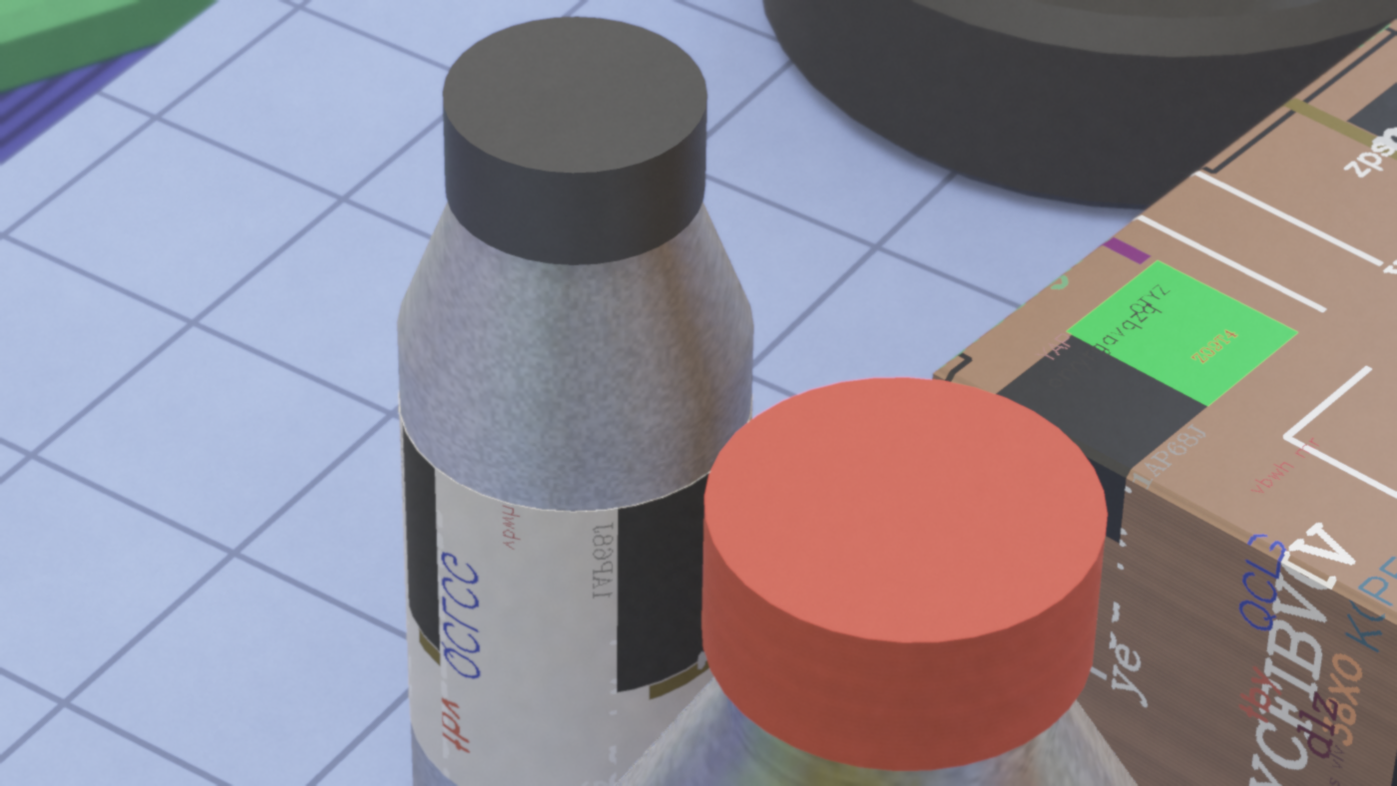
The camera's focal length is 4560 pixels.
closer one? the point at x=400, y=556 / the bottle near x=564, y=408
the bottle near x=564, y=408
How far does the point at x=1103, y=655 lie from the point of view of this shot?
50.1 cm
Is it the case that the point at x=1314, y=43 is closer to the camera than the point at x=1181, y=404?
no
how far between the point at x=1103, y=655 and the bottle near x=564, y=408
6.8 cm
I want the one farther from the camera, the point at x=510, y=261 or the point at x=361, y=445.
the point at x=361, y=445
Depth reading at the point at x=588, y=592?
53.5 cm
